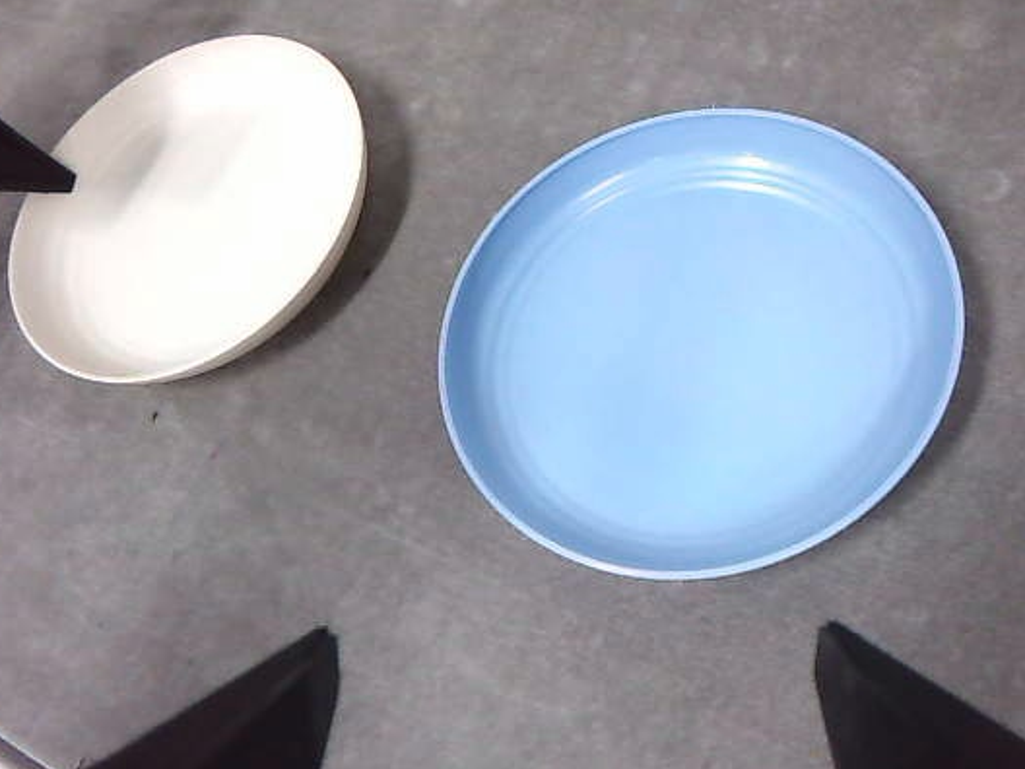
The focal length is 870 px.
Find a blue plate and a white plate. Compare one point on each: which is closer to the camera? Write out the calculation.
Blue plate: pixel (701, 338), depth ~ 35.6 cm
White plate: pixel (208, 214), depth ~ 45.1 cm
Comparison: 35.6 < 45.1
Answer: blue plate
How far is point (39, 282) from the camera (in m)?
0.442
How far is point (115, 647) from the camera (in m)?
0.381
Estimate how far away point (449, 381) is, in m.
0.357
